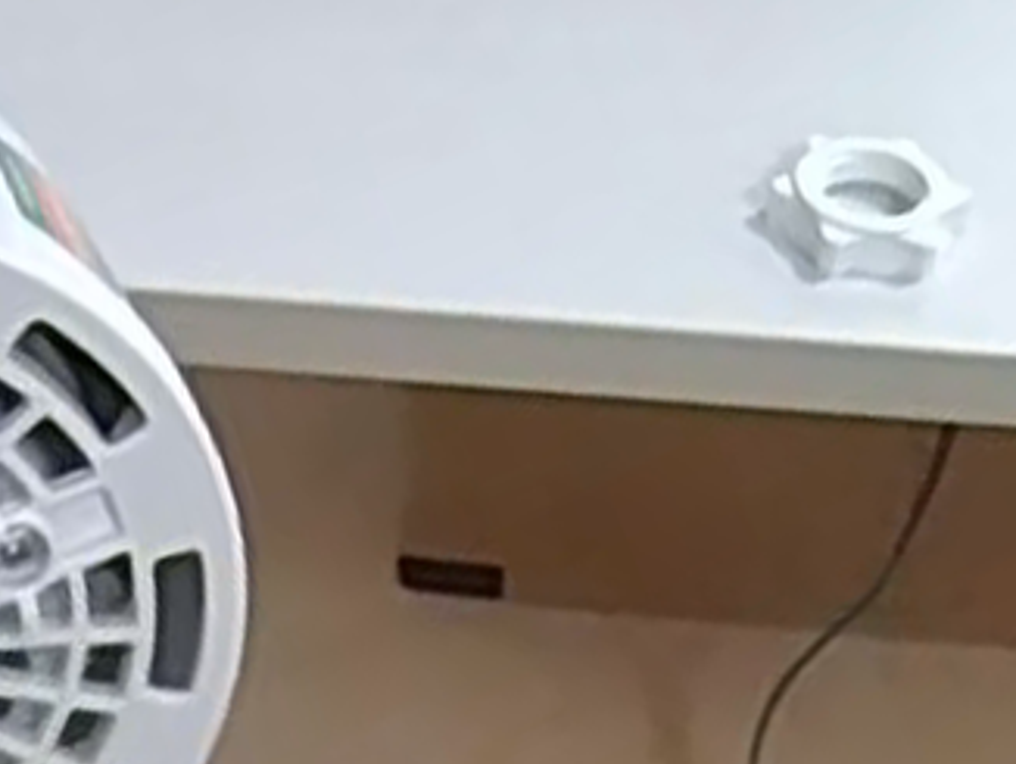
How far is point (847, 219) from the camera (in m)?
0.641
